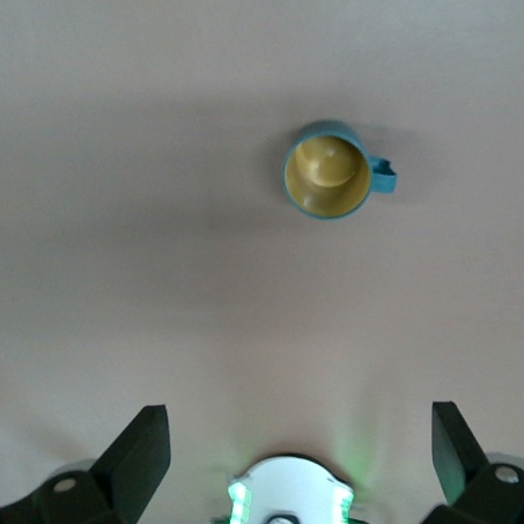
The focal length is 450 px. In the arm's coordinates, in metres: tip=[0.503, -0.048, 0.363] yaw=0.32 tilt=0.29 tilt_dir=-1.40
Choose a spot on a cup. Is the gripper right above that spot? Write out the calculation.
Cup: at (331, 174)
Where the gripper would land: (331, 175)
Gap right in the image ≈ 0.000 m
Gap up in the image ≈ 0.001 m
Image right, in the arm's axes = (cos(yaw), sin(yaw)) = (cos(0.32), sin(0.32)) = (0.949, 0.315)
Image up, in the arm's axes = (-sin(yaw), cos(yaw)) = (-0.315, 0.949)
Move = gap right * image right + gap up * image up = 0.000 * (0.949, 0.315) + 0.001 * (-0.315, 0.949) = (0.000, 0.001) m
Target = tip + move = (0.503, -0.048) + (0.000, 0.001) = (0.503, -0.047) m
Distance to move = sqrt(0.000^2 + 0.001^2) = 0.001 m
Lined up (within 0.02 m)? 0.001 < 0.02, so yes
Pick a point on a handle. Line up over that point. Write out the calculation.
Handle: at (385, 177)
Where the gripper would land: (331, 175)
Gap right in the image ≈ 0.055 m
Gap up in the image ≈ 0.012 m
Image right, in the arm's axes = (cos(yaw), sin(yaw)) = (cos(0.32), sin(0.32)) = (0.949, 0.315)
Image up, in the arm's axes = (-sin(yaw), cos(yaw)) = (-0.315, 0.949)
Move = gap right * image right + gap up * image up = 0.055 * (0.949, 0.315) + 0.012 * (-0.315, 0.949) = (0.048, 0.029) m
Target = tip + move = (0.503, -0.048) + (0.048, 0.029) = (0.551, -0.019) m
Distance to move = sqrt(0.048^2 + 0.029^2) = 0.056 m
Lined up to begin with (within 0.02 m)? 0.056 >= 0.02, so no
